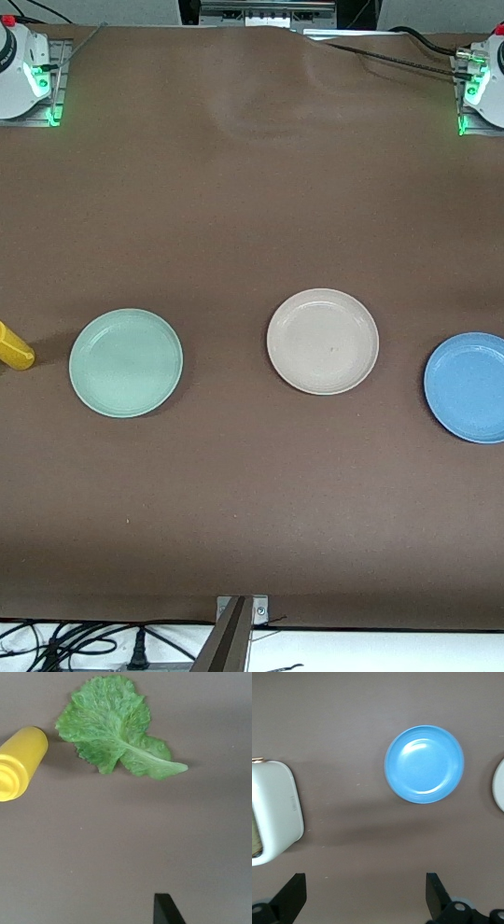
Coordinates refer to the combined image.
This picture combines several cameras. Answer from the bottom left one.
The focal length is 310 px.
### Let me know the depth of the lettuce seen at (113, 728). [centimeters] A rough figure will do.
39

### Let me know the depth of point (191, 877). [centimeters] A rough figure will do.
52

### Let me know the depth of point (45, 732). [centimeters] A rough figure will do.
40

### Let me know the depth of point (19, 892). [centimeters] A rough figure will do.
51

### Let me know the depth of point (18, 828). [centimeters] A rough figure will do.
46

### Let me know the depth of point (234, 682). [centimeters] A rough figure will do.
40

